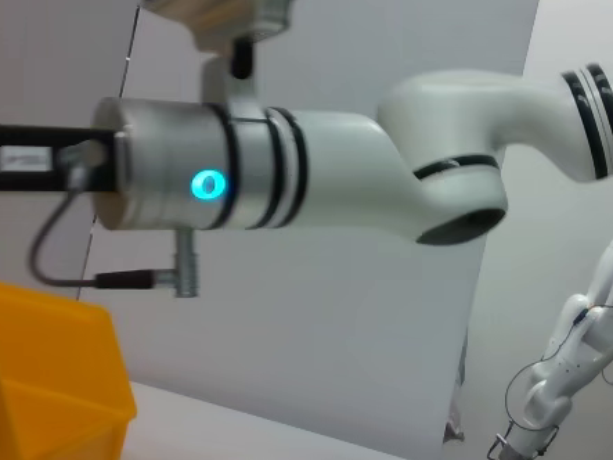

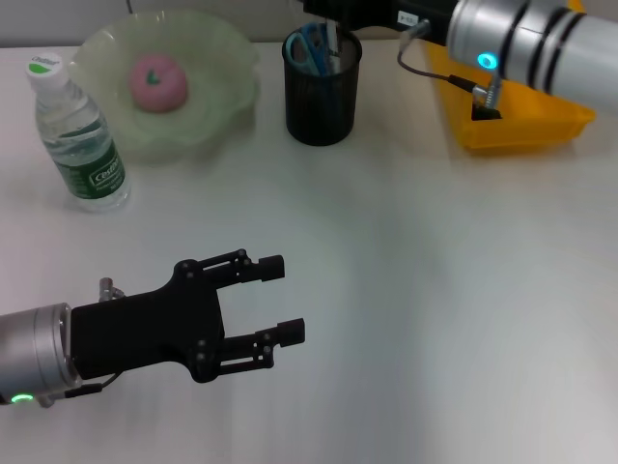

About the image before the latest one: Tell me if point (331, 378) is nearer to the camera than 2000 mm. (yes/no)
yes
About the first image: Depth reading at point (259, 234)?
about 848 mm
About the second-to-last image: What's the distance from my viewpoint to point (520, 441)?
about 1937 mm
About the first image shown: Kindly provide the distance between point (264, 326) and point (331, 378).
about 84 mm
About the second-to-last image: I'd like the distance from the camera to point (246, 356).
about 848 mm
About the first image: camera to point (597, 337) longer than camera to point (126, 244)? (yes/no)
yes
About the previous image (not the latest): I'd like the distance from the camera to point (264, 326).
about 846 mm
